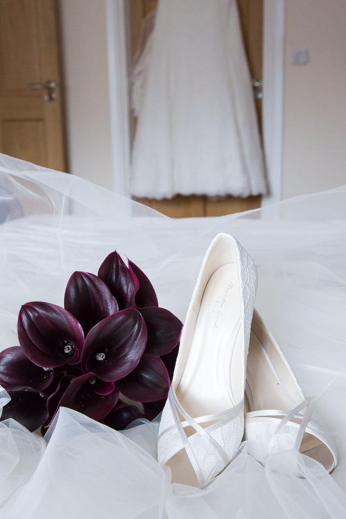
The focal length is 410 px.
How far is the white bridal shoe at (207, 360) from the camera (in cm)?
48.6
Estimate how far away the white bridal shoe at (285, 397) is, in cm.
39.7
